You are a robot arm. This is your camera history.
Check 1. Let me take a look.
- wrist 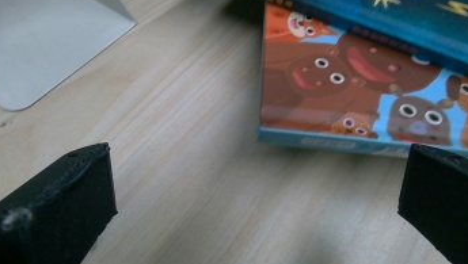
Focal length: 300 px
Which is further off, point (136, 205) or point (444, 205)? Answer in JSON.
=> {"value": "point (136, 205)"}
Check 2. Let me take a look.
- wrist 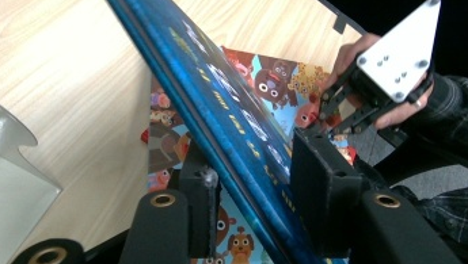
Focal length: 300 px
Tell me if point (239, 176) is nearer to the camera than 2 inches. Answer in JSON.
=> {"value": false}
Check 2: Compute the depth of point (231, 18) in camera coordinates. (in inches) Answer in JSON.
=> {"value_in": 17.6}
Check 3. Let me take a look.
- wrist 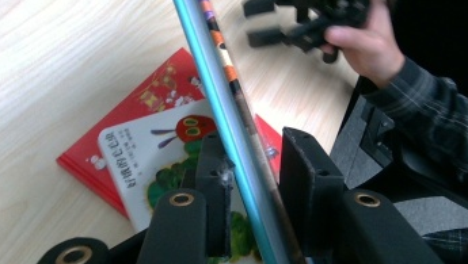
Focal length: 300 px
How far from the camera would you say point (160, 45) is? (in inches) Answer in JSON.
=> {"value_in": 13.1}
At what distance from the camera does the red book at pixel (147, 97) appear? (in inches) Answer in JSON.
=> {"value_in": 11.4}
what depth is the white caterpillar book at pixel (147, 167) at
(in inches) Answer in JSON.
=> {"value_in": 9.8}
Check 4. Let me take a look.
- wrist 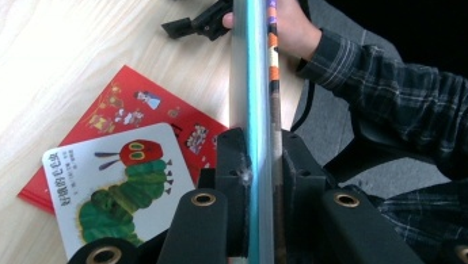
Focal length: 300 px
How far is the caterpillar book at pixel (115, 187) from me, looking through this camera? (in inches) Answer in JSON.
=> {"value_in": 11.1}
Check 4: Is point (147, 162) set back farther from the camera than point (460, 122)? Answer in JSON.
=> {"value": false}
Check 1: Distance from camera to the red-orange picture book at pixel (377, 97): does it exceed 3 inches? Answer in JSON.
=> {"value": true}
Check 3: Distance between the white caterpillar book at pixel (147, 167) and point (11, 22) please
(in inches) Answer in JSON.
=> {"value_in": 7.3}
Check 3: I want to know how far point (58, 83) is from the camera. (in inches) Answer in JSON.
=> {"value_in": 10.5}
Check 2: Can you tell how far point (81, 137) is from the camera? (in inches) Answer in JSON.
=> {"value_in": 11.8}
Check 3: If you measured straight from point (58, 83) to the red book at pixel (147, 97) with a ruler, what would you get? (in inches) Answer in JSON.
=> {"value_in": 3.1}
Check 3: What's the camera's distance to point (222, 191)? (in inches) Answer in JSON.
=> {"value_in": 3.1}
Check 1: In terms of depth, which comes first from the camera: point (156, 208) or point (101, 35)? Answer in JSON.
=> {"value": "point (156, 208)"}
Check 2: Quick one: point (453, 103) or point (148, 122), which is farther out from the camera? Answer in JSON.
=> {"value": "point (453, 103)"}
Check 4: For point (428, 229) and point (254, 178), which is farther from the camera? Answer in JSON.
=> {"value": "point (428, 229)"}
